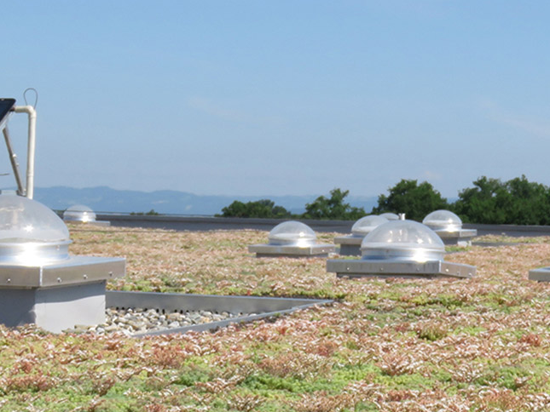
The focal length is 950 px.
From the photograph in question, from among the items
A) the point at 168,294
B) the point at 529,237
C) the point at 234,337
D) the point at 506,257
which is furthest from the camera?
the point at 529,237

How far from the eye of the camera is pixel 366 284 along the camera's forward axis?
15388 mm

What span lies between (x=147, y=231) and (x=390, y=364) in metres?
28.1

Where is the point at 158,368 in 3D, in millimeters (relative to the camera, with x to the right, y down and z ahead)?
(-1029, 1438, 8466)

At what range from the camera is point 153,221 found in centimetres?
4598

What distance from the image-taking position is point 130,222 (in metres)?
45.8

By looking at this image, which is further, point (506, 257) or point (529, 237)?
point (529, 237)

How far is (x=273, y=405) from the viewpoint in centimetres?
720

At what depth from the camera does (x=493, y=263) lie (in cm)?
2212

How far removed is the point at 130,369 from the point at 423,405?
8.95 ft

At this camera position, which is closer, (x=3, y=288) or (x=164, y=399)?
(x=164, y=399)

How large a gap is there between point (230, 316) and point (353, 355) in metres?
4.34

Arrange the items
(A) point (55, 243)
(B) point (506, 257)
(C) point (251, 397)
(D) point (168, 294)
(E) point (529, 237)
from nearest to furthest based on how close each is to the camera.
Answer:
(C) point (251, 397) → (A) point (55, 243) → (D) point (168, 294) → (B) point (506, 257) → (E) point (529, 237)

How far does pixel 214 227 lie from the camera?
144 ft

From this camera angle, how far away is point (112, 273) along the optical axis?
12.3 m

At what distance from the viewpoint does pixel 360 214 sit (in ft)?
187

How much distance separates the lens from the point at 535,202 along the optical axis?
5293cm

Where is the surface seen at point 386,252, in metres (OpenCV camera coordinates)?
(1.97, 0.82, 16.64)

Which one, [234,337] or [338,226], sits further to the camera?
[338,226]

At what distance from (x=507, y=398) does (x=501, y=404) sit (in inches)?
5.1

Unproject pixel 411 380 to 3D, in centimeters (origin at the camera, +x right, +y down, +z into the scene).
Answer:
(118, 151, 810)

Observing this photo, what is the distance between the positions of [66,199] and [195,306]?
124 feet

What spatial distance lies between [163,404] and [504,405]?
8.47 feet
